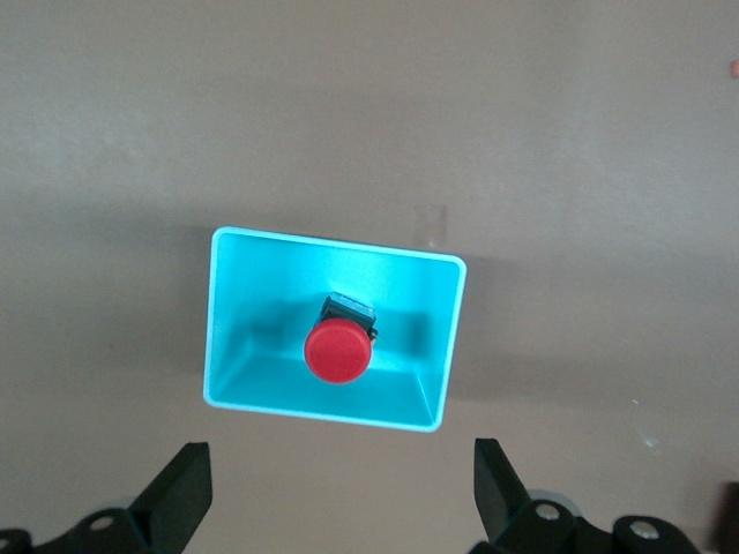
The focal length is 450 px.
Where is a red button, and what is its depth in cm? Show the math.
Pixel: (337, 345)
Opposite edges: (306, 340), (368, 361)
Apparent span = sqrt((368 - 306)**2 + (361 - 340)**2) = 65 px
Physical span ~ 3.9 cm
Distance from the camera = focal length * physical span / apparent span = 450 * 3.9 / 65 = 27.0 cm
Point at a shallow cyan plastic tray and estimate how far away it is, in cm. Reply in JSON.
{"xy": [273, 279], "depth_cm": 33.4}
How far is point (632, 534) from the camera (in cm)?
9.5
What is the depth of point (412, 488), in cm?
36.6
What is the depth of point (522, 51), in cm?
29.9
